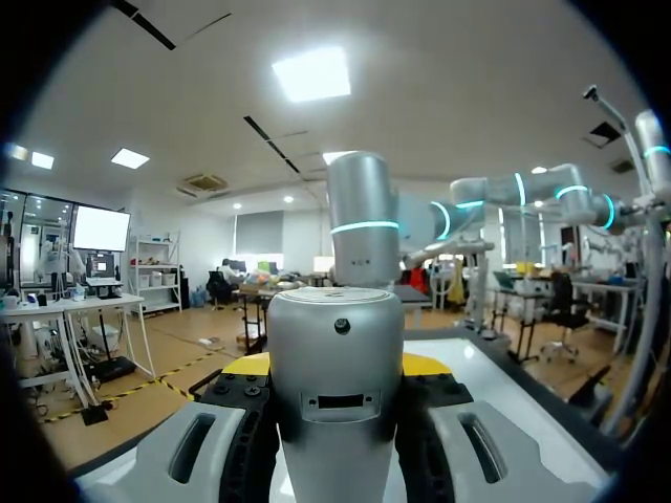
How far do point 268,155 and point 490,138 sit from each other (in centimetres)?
318.8

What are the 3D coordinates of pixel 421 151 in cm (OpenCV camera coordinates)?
(119.7, -159.1, 284.1)

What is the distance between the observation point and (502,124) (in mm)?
1764

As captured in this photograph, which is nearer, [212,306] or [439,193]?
[439,193]

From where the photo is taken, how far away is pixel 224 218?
5.57 m

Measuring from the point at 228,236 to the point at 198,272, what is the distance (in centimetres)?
140.7

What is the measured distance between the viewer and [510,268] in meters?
3.99

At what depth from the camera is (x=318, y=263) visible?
5126 millimetres

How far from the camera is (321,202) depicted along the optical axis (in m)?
5.08

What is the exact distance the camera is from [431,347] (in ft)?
1.94

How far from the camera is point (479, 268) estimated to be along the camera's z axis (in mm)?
2010

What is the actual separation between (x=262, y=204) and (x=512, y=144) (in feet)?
16.97

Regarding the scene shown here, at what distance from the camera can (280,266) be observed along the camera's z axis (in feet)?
17.22

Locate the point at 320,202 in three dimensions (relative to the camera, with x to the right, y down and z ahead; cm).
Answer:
(-47.8, -132.8, 508.1)

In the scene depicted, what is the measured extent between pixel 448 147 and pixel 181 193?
513.2 cm

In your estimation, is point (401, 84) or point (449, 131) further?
point (449, 131)

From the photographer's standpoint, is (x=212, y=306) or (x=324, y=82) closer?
(x=324, y=82)
